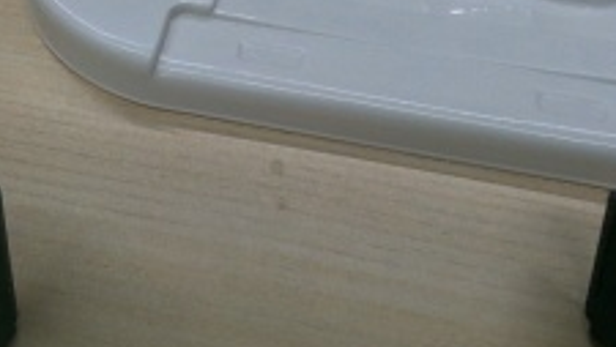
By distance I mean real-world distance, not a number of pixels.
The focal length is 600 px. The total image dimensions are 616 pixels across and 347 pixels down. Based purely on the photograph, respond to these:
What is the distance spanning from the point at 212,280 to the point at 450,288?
0.128 feet

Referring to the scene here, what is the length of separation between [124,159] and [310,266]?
0.039 m

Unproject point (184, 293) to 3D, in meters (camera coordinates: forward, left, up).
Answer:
(0.095, 0.020, -0.020)

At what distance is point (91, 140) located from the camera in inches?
4.19

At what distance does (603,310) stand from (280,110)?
0.058 meters

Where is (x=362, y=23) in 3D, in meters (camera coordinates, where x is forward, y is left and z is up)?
(0.113, -0.010, 0.028)

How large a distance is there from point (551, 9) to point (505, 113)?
0.104 ft

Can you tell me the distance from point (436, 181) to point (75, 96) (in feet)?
0.227

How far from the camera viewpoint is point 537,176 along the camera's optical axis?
0.363 feet

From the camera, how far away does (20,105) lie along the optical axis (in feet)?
0.356

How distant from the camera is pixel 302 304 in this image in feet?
0.316

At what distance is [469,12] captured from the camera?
0.121m

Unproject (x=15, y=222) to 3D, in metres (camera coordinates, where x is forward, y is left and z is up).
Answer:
(0.098, 0.051, -0.009)

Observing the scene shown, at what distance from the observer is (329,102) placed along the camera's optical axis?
104 mm

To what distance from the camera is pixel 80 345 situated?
3.54 inches

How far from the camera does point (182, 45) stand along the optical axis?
0.105 meters

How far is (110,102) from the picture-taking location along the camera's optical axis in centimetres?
11.1

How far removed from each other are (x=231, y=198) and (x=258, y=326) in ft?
0.075
